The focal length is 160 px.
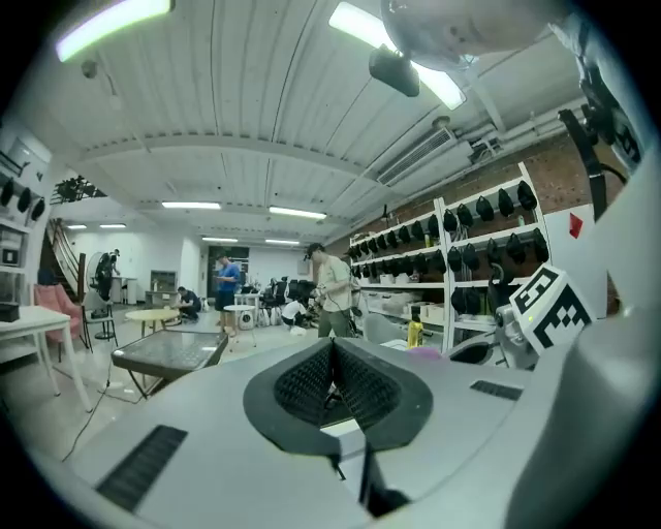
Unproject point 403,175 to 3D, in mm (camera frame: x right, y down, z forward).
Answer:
(1165, -1406, 2167)

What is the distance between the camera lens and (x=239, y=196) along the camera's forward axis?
3082 mm

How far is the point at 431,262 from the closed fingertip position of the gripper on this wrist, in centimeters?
197.3

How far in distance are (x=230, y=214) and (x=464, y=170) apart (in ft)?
17.020

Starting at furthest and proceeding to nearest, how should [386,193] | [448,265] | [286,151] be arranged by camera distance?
[386,193], [286,151], [448,265]

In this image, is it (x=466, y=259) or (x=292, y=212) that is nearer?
(x=466, y=259)

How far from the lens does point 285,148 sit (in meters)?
1.838

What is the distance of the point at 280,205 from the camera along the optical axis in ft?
12.005

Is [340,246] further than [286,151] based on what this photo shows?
Yes

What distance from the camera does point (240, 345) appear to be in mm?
2287

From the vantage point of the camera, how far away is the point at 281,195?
325.3 centimetres

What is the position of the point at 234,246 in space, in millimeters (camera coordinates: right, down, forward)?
(-3241, -563, 4809)

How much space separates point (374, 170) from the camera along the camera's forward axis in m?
2.475

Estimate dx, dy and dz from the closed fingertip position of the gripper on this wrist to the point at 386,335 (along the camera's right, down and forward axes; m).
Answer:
(0.500, 0.600, 1.177)

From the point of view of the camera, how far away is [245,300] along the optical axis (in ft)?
12.349

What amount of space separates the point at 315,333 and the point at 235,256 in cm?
373.2

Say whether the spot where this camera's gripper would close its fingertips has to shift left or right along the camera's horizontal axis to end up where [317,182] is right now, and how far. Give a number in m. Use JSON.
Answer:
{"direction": "left", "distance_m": 0.257}

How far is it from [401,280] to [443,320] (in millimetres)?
845

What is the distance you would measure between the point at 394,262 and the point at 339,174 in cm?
184.3

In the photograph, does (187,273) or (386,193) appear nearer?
(386,193)

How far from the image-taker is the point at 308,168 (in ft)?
8.019

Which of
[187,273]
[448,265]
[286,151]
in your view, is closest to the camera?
[448,265]

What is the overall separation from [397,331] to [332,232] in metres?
4.388

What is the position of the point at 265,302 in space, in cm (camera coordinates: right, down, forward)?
(-211.8, 129.5, 483.6)

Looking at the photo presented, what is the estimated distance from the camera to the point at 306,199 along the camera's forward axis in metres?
3.494

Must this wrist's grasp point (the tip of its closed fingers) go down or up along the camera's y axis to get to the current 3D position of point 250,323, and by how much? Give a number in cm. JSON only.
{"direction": "down", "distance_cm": 135.1}

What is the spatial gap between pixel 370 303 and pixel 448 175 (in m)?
2.520
